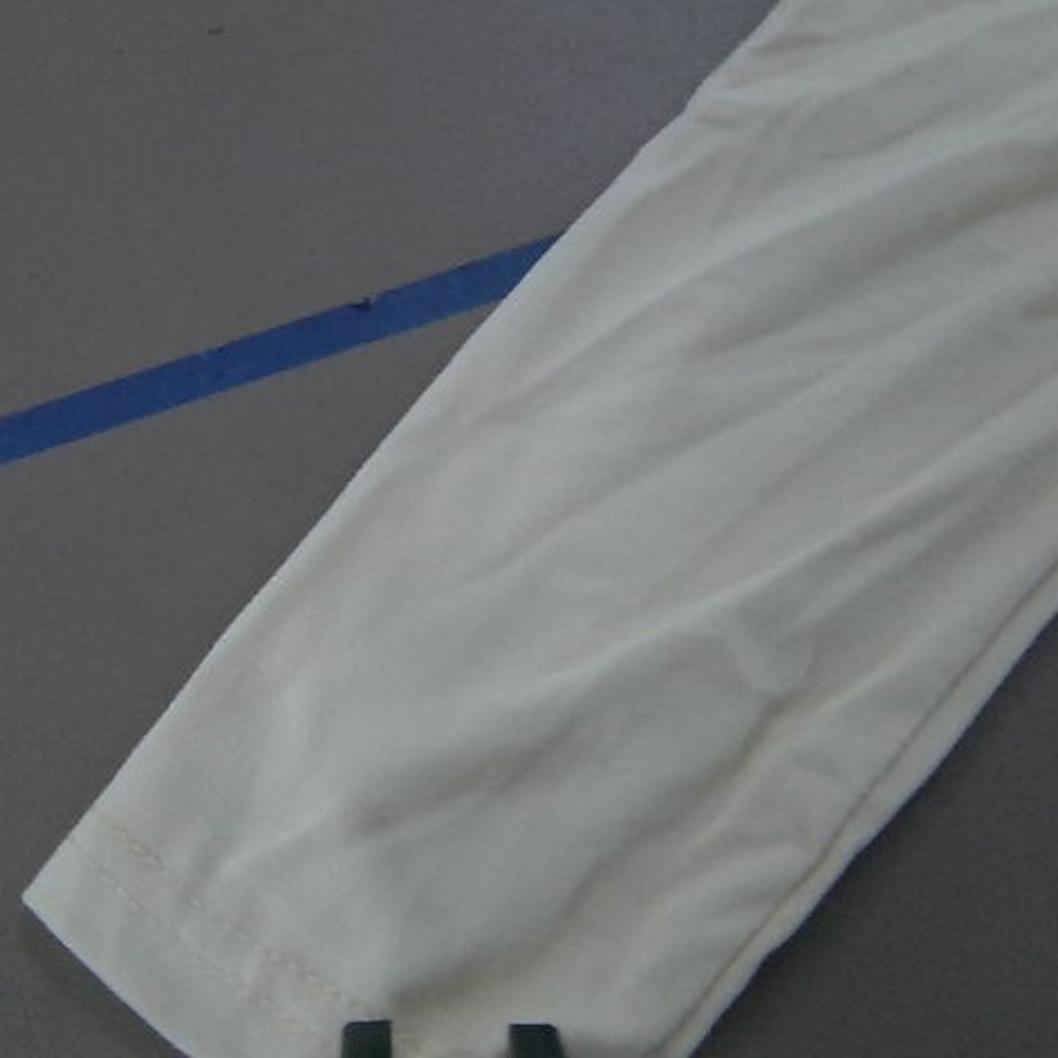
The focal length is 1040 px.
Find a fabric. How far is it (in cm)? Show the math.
Location: (687, 570)
Edges: (453, 363), (933, 767)
Size in the image = sqrt((933 - 453)**2 + (767 - 363)**2) = 627 px
Physical size ~ 11.1 cm
Distance from the camera = focal length * physical size / size in the image = 1040 * 11.1 / 627 = 18.4 cm
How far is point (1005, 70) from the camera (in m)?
0.216
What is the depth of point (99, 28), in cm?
23.6
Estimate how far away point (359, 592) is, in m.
0.190
